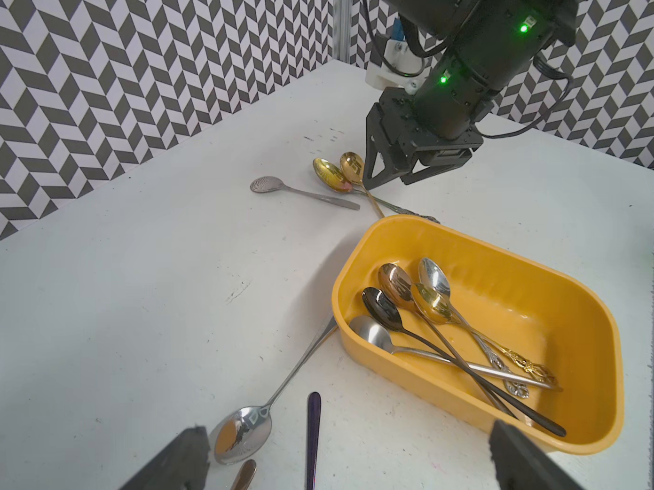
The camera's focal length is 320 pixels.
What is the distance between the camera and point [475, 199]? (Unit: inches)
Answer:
About 18.6in
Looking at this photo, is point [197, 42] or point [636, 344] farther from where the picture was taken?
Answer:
Point [197, 42]
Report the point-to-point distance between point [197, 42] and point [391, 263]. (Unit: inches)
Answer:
About 18.4in
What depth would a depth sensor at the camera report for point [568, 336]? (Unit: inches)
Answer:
About 12.2in
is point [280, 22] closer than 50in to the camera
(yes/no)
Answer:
Yes
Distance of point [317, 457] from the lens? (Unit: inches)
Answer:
About 10.2in
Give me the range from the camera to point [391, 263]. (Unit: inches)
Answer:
About 14.0in
